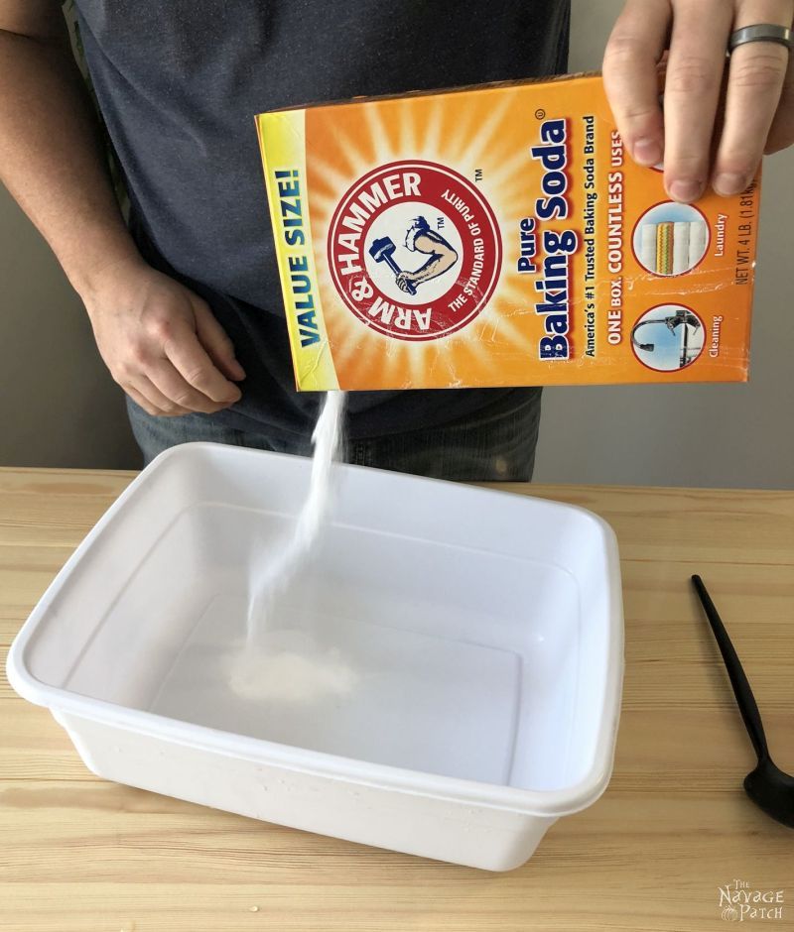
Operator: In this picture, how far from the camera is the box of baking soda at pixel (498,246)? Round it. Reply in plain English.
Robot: I'd estimate 0.60 metres.
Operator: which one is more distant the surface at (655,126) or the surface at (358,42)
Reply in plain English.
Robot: The surface at (358,42) is more distant.
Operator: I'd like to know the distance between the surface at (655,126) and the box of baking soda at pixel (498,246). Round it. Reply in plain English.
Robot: Straight line: 0.09 metres.
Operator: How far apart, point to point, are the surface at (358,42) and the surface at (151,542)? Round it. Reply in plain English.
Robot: Somewhere around 0.29 metres.
